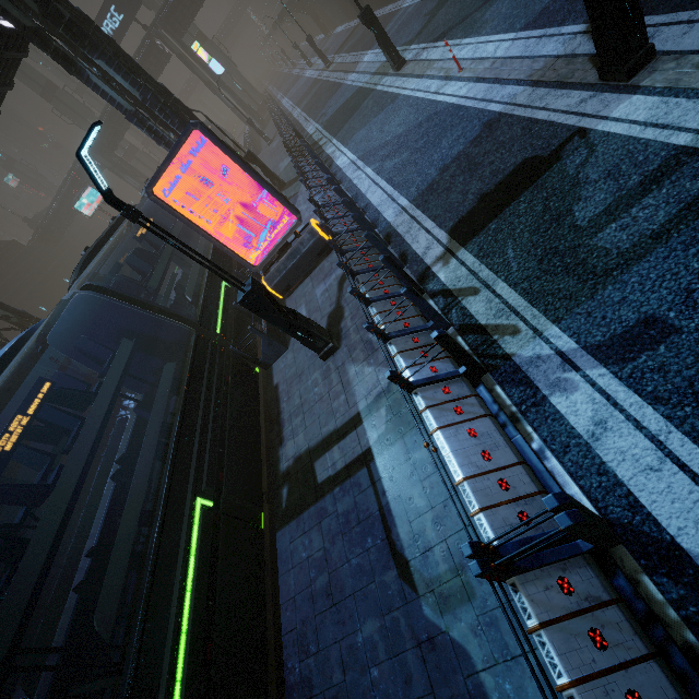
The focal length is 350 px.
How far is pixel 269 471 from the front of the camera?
31.5 ft

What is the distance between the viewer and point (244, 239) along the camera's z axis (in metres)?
16.0

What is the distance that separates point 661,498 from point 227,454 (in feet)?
22.9

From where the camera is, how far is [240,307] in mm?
11461

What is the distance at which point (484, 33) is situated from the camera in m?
11.0

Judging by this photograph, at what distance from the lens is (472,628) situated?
386 centimetres

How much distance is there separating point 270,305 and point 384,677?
19.9 feet

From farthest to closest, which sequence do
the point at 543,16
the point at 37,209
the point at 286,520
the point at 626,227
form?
the point at 37,209
the point at 543,16
the point at 286,520
the point at 626,227

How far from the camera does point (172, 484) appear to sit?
239 inches

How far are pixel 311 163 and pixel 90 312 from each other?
11.8 m

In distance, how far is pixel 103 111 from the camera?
34.4 metres

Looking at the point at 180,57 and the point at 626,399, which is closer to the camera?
the point at 626,399

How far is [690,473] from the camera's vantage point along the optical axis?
10.7 feet

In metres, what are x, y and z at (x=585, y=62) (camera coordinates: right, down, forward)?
(4.71, -5.71, 6.96)

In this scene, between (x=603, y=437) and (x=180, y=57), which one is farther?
(x=180, y=57)

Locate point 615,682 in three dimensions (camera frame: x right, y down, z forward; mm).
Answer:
(1993, 2492, 2619)

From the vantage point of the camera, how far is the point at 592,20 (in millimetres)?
5695

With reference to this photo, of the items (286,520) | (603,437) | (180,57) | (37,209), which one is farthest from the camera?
(37,209)

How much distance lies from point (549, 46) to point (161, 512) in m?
12.6

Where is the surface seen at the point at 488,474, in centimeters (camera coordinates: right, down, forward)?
(158, 141, 395)

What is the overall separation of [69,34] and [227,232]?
300 inches

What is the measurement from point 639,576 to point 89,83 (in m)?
18.2

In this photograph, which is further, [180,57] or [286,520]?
[180,57]
